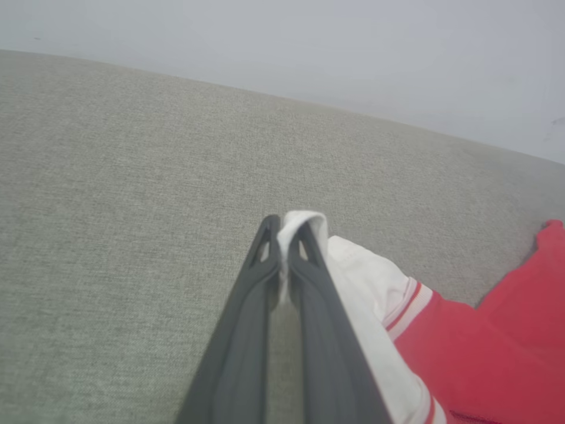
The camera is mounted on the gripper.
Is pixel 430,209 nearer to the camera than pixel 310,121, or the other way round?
Pixel 430,209.
